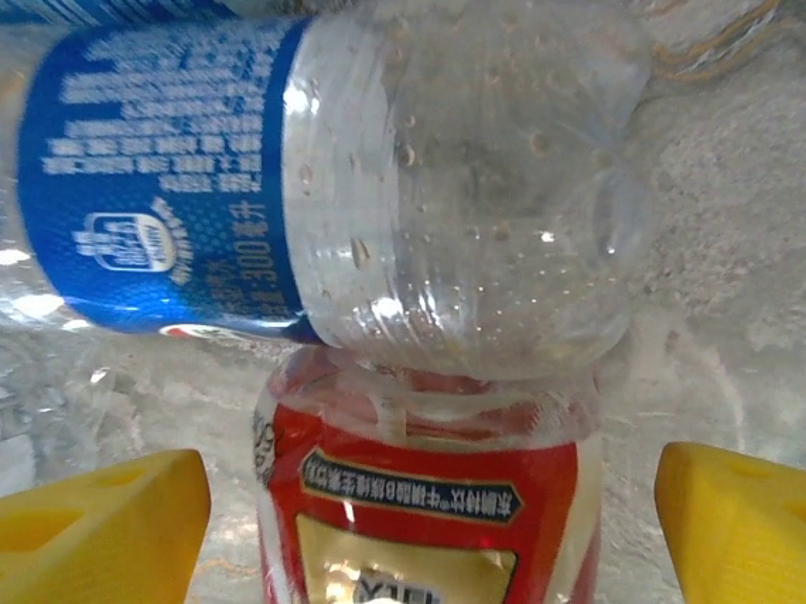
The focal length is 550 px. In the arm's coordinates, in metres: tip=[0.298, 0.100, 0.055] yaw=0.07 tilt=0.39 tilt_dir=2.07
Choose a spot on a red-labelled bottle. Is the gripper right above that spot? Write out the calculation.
Red-labelled bottle: pixel (426, 505)
Going straight down, the gripper lands at: (433, 474)
Offset right in the image ≈ 0.002 m
Offset up in the image ≈ 0.005 m (measured in the arm's xy plane; from this camera angle, the point appears below the landing spot)
Image right, in the arm's axes = (cos(yaw), sin(yaw)) = (cos(0.07), sin(0.07)) = (0.998, 0.070)
Image up, in the arm's axes = (-sin(yaw), cos(yaw)) = (-0.070, 0.998)
Move = offset right · image right + offset up · image up = 0.002 · (0.998, 0.070) + 0.005 · (-0.070, 0.998) = (0.002, 0.005) m
Goal = tip + move = (0.298, 0.100) + (0.002, 0.005) = (0.300, 0.105) m
Length of the move = √(0.002² + 0.005²) = 0.005 m
Lined up (within 0.02 m)? 0.005 < 0.02, so yes
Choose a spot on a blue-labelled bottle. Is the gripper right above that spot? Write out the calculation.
Blue-labelled bottle: pixel (327, 166)
Going straight down, the gripper lands at: (433, 474)
Offset right in the image ≈ -0.009 m
Offset up in the image ≈ 0.051 m
Image right, in the arm's axes = (cos(yaw), sin(yaw)) = (cos(0.07), sin(0.07)) = (0.998, 0.070)
Image up, in the arm's axes = (-sin(yaw), cos(yaw)) = (-0.070, 0.998)
Move = offset right · image right + offset up · image up = -0.009 · (0.998, 0.070) + 0.051 · (-0.070, 0.998) = (-0.013, 0.050) m
Goal = tip + move = (0.298, 0.100) + (-0.013, 0.050) = (0.285, 0.150) m
Length of the move = √((-0.013)² + 0.050²) = 0.052 m
Lined up (within 0.02 m)? 0.052 ≥ 0.02, so no
